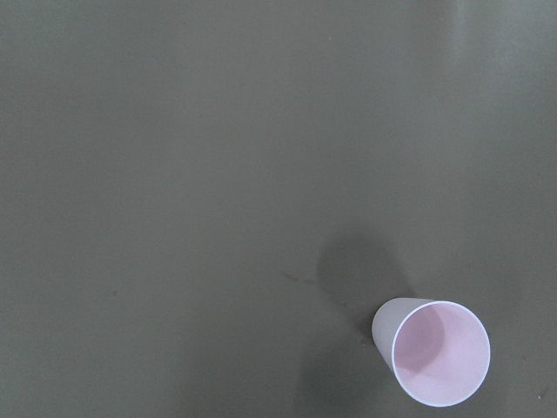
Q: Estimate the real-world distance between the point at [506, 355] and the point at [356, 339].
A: Roughly 6 in
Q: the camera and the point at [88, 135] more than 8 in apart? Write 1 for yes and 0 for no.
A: 1
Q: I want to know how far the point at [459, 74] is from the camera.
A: Roughly 16 in
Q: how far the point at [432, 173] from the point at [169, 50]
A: Roughly 11 in
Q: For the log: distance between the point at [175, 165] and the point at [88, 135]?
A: Roughly 3 in
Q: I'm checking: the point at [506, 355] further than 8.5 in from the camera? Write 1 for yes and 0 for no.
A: 1
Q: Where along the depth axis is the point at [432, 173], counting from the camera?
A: Roughly 16 in
